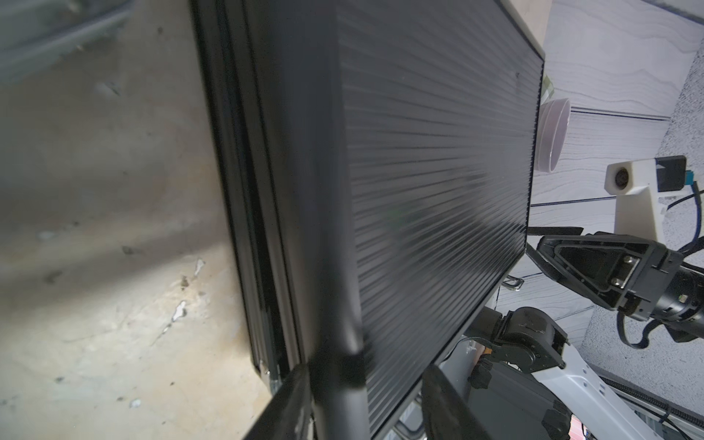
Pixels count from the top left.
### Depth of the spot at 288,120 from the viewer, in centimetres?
The camera is 6.7 cm from the spot at 288,120.

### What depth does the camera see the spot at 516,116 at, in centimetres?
The spot at 516,116 sits about 19.9 cm away.

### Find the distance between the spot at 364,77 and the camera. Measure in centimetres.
7.8 cm or so.

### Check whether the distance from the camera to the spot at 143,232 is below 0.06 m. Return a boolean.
False

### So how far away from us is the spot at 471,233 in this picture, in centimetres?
It's roughly 15.9 cm from the lens.

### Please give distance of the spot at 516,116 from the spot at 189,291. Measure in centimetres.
Approximately 25.1 cm.

